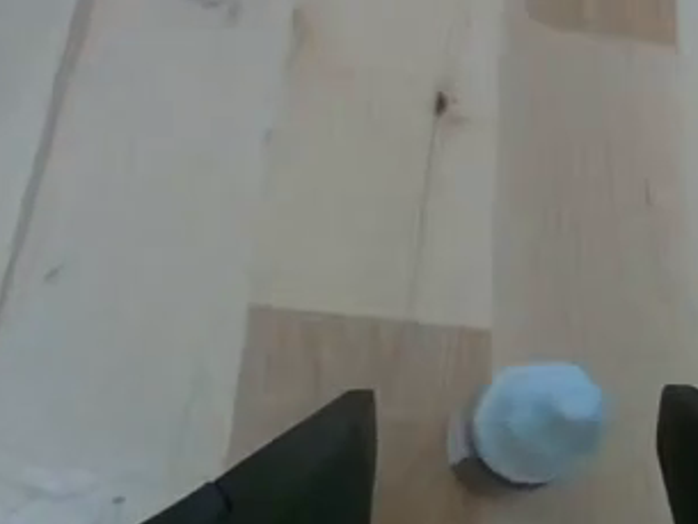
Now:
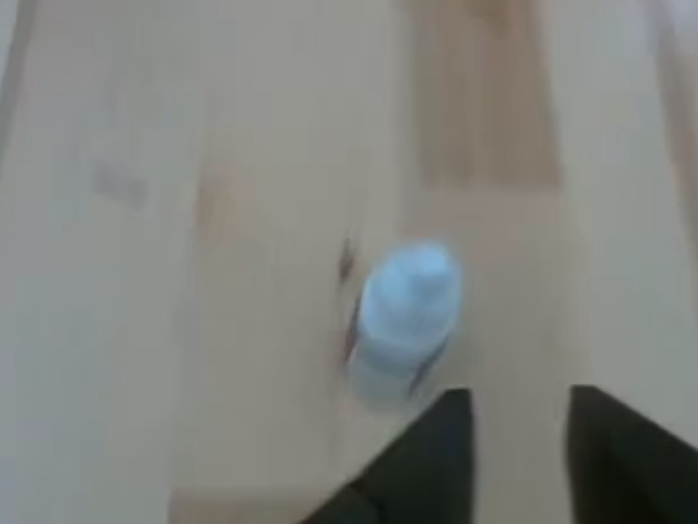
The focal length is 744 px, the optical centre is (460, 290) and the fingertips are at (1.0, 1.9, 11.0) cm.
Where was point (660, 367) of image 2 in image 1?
out of view
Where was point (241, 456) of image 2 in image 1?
[321, 278]
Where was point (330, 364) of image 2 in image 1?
[416, 201]
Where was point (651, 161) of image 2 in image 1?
out of view
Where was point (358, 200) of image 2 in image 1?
[456, 39]
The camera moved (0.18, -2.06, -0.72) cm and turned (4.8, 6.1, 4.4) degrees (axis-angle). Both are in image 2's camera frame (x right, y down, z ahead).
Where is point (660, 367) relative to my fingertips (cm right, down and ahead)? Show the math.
In image 1: out of view, so can't triangulate
Depth: about 18.5 cm
Right of the camera = (x - centre x) * depth / focal length = (660 - 460) * 18.5 / 744 = 5.0 cm
Down from the camera = (y - centre y) * depth / focal length = (367 - 290) * 18.5 / 744 = 1.9 cm
Offset = (right, down, depth) - fingertips = (5.0, 1.9, 18.5) - (1.0, 1.9, 11.0) = (4.0, 0.0, 7.5) cm
Is that point where the fingertips would close? no
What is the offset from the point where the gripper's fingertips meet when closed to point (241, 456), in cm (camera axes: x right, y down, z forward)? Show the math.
In image 1: (321, 278)
Lens distortion: small
With the camera's turn undone = (321, 278) rotated by (-4.8, -6.1, -4.4) degrees = (238, 355)
Disparity in y = 355 - 456 = -101 px
Pixels from centre = 355 - 290 = 65 px
Depth = (focal length * move down - pixels from centre * move ahead) / disparity = (744 * (-2.06) - 65 * (-0.72)) / (-101) = (-1532.64 - (-46.8)) / (-101) = -1485.84 / (-101) = 14.7 cm
Right of the camera = (x - centre x) * depth / focal length = (241 - 460) * 14.7 / 744 = -4.3 cm
Down from the camera = (y - centre y) * depth / focal length = (456 - 290) * 14.7 / 744 = 3.3 cm
Offset = (right, down, depth) - fingertips = (-4.3, 3.3, 14.7) - (1.0, 1.9, 11.0) = (-5.3, 1.4, 3.7) cm
Is that point where the fingertips would close? no
